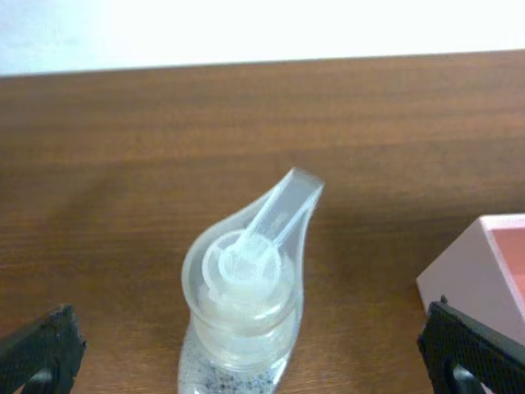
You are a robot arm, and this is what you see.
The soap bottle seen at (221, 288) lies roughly 1.3 cm from the fingertips.
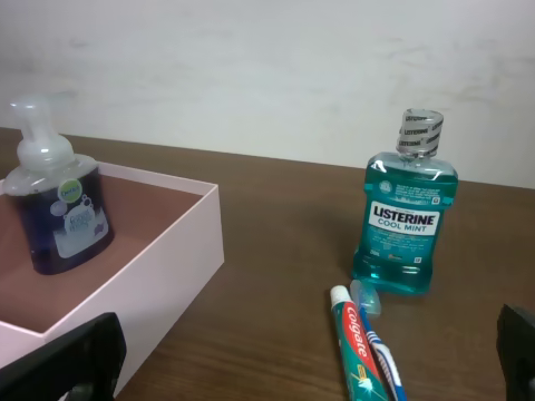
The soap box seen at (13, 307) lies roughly 34.6 cm from the fingertips.
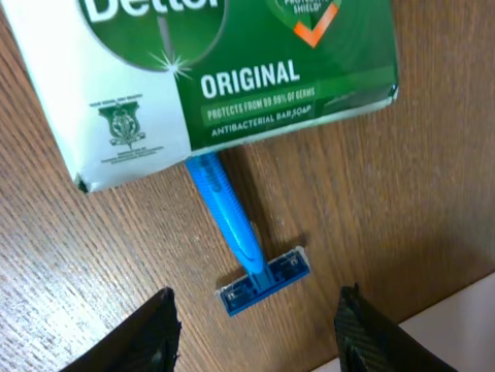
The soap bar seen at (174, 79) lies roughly 6.4 cm from the fingertips.
